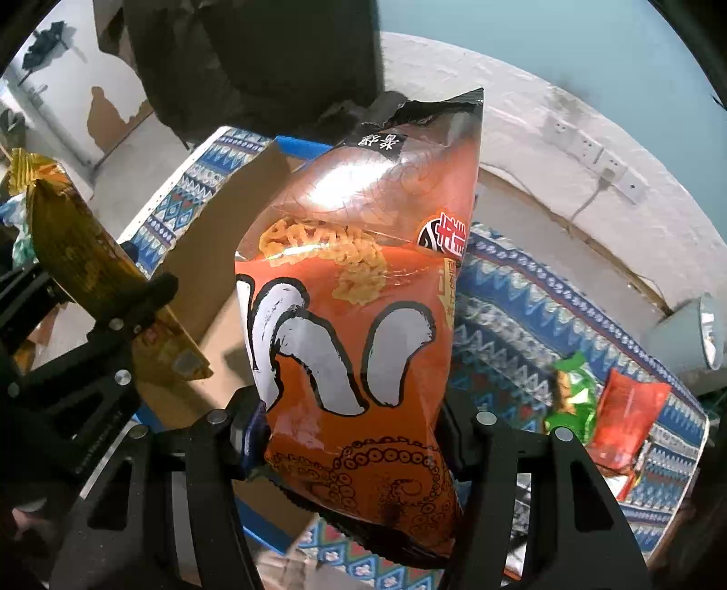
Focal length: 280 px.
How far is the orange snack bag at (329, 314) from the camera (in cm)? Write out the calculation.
Real size ~ 6.0 cm
Edges: (241, 310), (453, 322)
Size in pixels = sqrt((453 - 241)**2 + (322 - 310)**2) = 212 px
Depth = focal length * real size / size in pixels = 280 * 6.0 / 212 = 7.9 cm
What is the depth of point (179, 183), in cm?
41.6
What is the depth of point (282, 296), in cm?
7.4
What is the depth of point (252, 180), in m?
0.275
